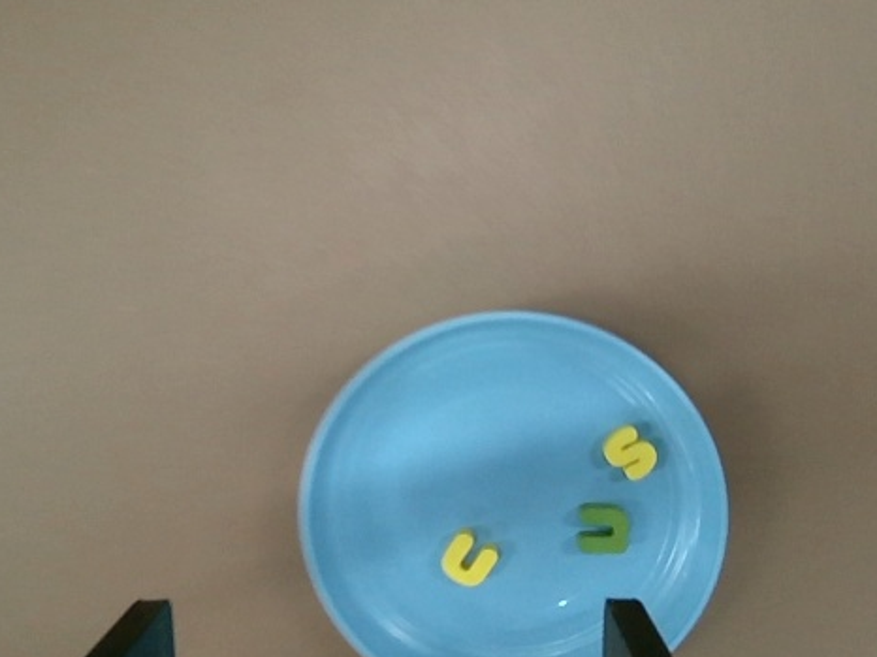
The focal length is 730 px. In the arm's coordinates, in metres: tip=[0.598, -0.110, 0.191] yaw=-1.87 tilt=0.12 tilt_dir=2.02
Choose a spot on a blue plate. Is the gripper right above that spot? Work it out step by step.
Blue plate: pixel (469, 426)
Spot straight below the gripper: (450, 402)
Gap right in the image ≈ 0.009 m
Gap up in the image ≈ -0.012 m
Image right, in the arm's axes = (cos(yaw), sin(yaw)) = (cos(-1.87), sin(-1.87)) = (-0.295, -0.956)
Image up, in the arm's axes = (-sin(yaw), cos(yaw)) = (0.956, -0.295)
Move = gap right × image right + gap up × image up = 0.009 × (-0.295, -0.956) + (-0.012) × (0.956, -0.295) = (-0.014, -0.005) m
Target = tip + move = (0.598, -0.110) + (-0.014, -0.005) = (0.584, -0.115) m
Distance to move = √((-0.014)² + (-0.005)²) = 0.015 m
Lined up (within 0.02 m)? 0.015 < 0.02, so yes
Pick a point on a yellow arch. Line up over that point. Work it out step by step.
Yellow arch: pixel (467, 567)
Spot straight below the gripper: (450, 402)
Gap right in the image ≈ 0.009 m
Gap up in the image ≈ -0.082 m
Image right, in the arm's axes = (cos(yaw), sin(yaw)) = (cos(-1.87), sin(-1.87)) = (-0.295, -0.956)
Image up, in the arm's axes = (-sin(yaw), cos(yaw)) = (0.956, -0.295)
Move = gap right × image right + gap up × image up = 0.009 × (-0.295, -0.956) + (-0.082) × (0.956, -0.295) = (-0.081, 0.016) m
Target = tip + move = (0.598, -0.110) + (-0.081, 0.016) = (0.517, -0.094) m
Distance to move = √((-0.081)² + 0.016²) = 0.083 m
Lined up already (within 0.02 m)? 0.083 ≥ 0.02, so no
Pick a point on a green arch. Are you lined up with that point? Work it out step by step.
Green arch: pixel (601, 529)
Spot straight below the gripper: (450, 402)
Gap right in the image ≈ 0.073 m
Gap up in the image ≈ -0.064 m
Image right, in the arm's axes = (cos(yaw), sin(yaw)) = (cos(-1.87), sin(-1.87)) = (-0.295, -0.956)
Image up, in the arm's axes = (-sin(yaw), cos(yaw)) = (0.956, -0.295)
Move = gap right × image right + gap up × image up = 0.073 × (-0.295, -0.956) + (-0.064) × (0.956, -0.295) = (-0.083, -0.051) m
Target = tip + move = (0.598, -0.110) + (-0.083, -0.051) = (0.515, -0.161) m
Distance to move = √((-0.083)² + (-0.051)²) = 0.097 m
Lined up (within 0.02 m)? 0.097 ≥ 0.02, so no
